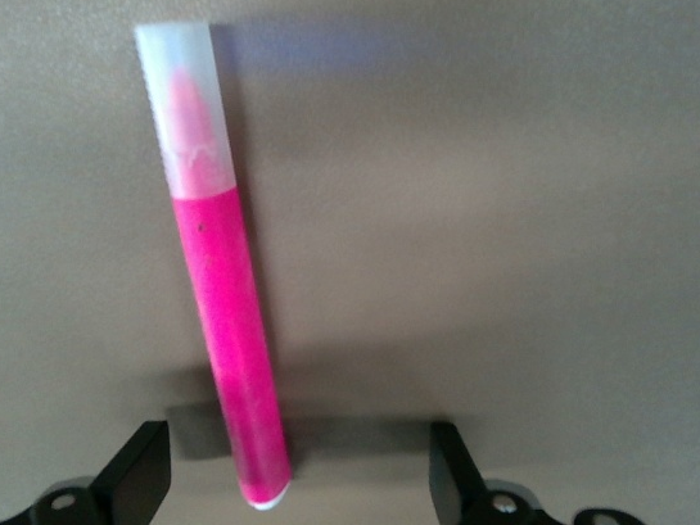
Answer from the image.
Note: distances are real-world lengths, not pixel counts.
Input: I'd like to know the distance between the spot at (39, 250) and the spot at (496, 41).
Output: 124 mm
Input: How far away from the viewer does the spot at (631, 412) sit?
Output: 141 mm
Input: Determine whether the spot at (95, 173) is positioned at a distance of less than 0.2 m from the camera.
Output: yes
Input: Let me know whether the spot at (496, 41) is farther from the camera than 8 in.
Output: no
